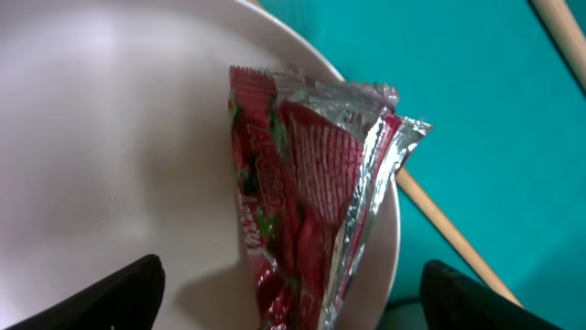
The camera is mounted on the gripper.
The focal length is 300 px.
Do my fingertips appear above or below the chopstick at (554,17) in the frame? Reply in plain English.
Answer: In the frame, the fingertips are below the chopstick at (554,17).
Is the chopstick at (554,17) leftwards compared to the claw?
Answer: No
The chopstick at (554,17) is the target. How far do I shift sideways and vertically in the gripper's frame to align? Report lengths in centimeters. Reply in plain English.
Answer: To center the chopstick at (554,17) on the tool axis, the gripper moves 10.3 cm right and 7.3 cm up.
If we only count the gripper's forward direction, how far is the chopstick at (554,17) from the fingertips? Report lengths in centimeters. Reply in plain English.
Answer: Measured along the approach axis, the fingertips are short of the chopstick at (554,17) by 5.9 cm.
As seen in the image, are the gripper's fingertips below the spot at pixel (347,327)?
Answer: No.
